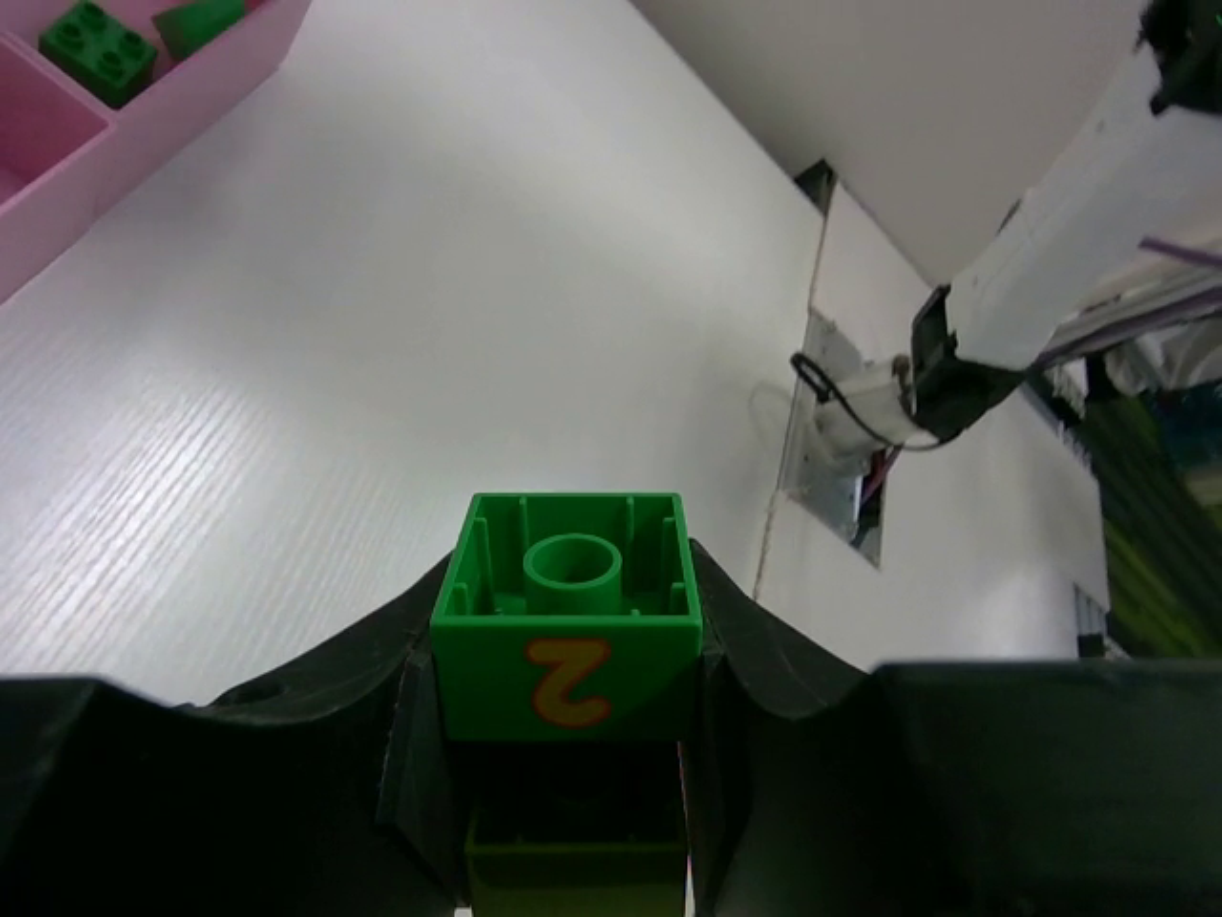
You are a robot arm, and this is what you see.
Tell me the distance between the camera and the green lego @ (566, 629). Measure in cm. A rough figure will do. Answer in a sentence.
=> From the viewpoint of this photo, the green lego @ (566, 629) is 9 centimeters away.
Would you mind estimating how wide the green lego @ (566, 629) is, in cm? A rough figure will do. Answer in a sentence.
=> In reality, the green lego @ (566, 629) is 3 centimeters wide.
